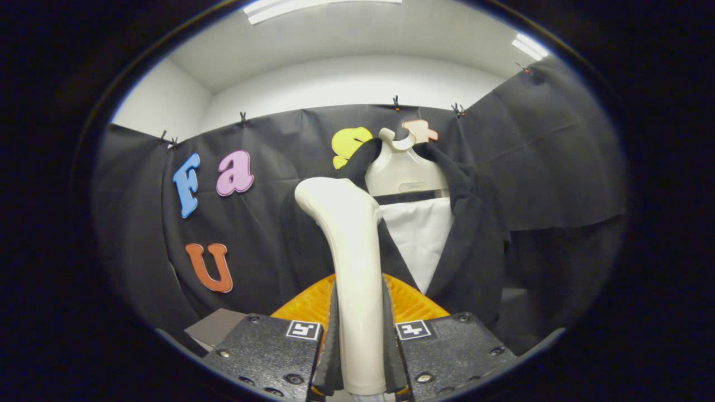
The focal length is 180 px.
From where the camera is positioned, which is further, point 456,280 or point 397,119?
point 397,119

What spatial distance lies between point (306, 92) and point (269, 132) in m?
0.405

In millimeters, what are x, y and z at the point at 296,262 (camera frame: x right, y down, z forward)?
(-91, 95, 226)

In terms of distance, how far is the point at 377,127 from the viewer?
785 millimetres

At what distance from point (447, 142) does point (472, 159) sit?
182 millimetres

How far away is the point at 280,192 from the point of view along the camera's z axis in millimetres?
643

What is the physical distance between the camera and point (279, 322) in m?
0.061

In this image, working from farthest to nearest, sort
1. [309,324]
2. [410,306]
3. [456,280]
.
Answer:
[456,280], [410,306], [309,324]

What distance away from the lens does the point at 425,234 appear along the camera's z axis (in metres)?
0.245

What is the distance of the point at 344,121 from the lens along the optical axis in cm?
74.7

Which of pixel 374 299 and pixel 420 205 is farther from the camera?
pixel 420 205

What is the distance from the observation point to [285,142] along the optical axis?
0.673 metres

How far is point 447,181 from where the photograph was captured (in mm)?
275

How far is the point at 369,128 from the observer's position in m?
0.772

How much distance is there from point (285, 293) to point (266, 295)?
55.2cm

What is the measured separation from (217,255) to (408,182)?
81.9 cm

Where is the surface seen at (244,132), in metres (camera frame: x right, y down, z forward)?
(-0.547, -0.381, 0.637)
